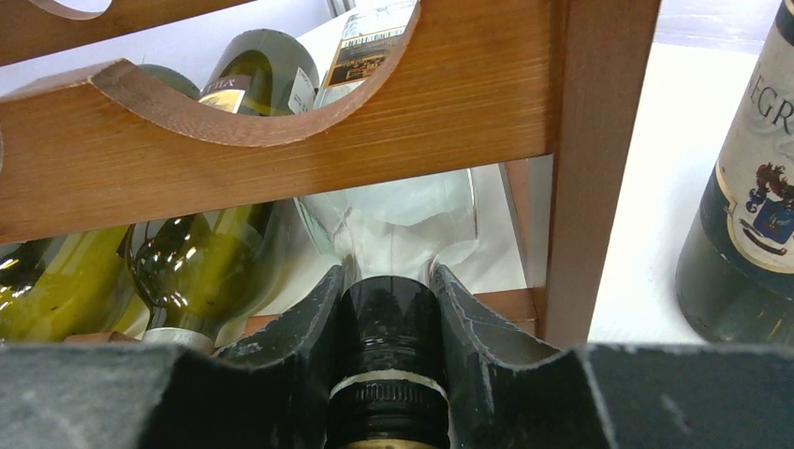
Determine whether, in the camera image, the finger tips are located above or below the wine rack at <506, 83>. below
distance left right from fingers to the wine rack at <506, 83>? 0.023m right
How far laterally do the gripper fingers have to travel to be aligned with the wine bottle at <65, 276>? 0.166m left
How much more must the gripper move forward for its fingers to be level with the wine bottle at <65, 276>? approximately 0.027m
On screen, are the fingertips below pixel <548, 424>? no
